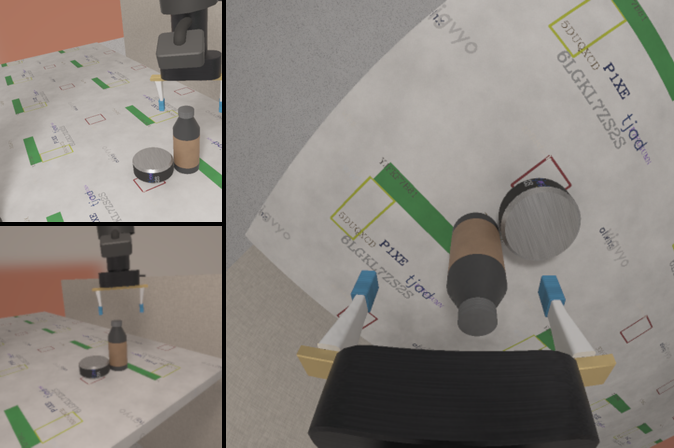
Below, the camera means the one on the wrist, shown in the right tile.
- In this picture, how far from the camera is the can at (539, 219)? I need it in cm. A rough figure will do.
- Looks like 28 cm.
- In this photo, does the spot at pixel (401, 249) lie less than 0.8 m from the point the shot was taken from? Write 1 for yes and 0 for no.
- 1
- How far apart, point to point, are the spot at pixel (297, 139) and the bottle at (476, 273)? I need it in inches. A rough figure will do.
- Approximately 47 in.
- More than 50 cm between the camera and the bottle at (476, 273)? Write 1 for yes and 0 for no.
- 0
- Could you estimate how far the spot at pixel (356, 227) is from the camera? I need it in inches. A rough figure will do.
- Approximately 13 in.
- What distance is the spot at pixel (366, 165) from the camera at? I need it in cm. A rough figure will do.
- That's 30 cm.
